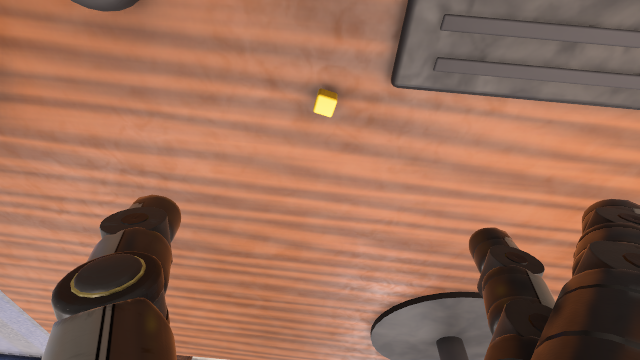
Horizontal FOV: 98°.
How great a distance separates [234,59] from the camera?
29.9cm

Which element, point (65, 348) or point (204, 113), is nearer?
point (65, 348)

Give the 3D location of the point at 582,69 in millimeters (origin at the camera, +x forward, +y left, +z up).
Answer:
(268, -249, 105)

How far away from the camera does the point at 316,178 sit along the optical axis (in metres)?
0.39

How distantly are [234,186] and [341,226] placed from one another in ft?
0.57

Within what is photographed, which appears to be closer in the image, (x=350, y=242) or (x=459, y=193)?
(x=459, y=193)

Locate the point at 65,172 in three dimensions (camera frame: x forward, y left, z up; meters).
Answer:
(0.409, 0.370, 0.011)

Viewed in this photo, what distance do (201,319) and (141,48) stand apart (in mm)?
600

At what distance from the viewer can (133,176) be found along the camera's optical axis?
0.41 m

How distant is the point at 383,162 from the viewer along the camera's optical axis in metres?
0.37

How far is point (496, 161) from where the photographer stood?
1.166 ft

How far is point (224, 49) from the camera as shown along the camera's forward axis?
29.3cm

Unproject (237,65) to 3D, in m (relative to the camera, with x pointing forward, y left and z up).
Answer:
(0.302, 0.088, 0.123)

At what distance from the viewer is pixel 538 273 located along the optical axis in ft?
0.38

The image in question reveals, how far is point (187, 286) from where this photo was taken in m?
0.58

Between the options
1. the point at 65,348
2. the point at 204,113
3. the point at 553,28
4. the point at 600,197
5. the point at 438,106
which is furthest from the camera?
the point at 600,197

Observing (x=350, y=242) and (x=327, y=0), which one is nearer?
(x=327, y=0)

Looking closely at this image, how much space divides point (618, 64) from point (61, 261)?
876mm

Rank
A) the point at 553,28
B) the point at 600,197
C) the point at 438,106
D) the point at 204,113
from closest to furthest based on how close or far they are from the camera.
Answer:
the point at 553,28, the point at 438,106, the point at 204,113, the point at 600,197

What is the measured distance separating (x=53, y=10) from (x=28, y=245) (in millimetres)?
470

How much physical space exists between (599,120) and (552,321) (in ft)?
1.24

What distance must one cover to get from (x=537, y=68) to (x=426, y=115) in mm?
105

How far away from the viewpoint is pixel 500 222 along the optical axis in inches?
16.47
